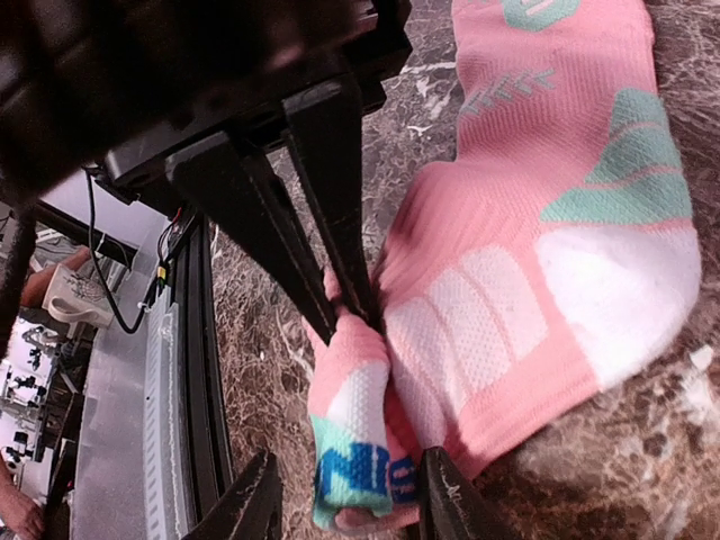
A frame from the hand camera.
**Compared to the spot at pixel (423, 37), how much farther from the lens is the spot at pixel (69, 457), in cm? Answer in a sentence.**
The additional distance from the camera to the spot at pixel (69, 457), beyond the spot at pixel (423, 37), is 27.3 cm.

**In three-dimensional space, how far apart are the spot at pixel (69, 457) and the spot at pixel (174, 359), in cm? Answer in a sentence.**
Measured point to point, the spot at pixel (69, 457) and the spot at pixel (174, 359) are 47.8 cm apart.

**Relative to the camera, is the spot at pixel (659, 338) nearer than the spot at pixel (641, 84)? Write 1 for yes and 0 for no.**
1

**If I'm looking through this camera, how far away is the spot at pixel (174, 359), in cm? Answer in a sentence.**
The estimated depth of the spot at pixel (174, 359) from the camera is 28.2 cm.

